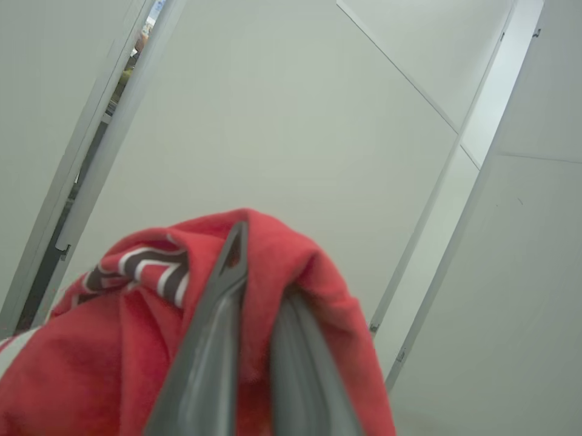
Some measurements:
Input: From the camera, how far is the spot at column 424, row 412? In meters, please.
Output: It's 0.843 meters away.
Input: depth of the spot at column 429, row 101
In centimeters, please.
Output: I'd say 104.0 centimeters.
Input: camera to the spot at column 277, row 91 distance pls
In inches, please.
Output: Approximately 27.2 inches.
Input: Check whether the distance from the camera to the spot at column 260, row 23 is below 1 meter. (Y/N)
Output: Y
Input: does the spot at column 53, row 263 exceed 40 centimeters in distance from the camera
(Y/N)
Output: Y
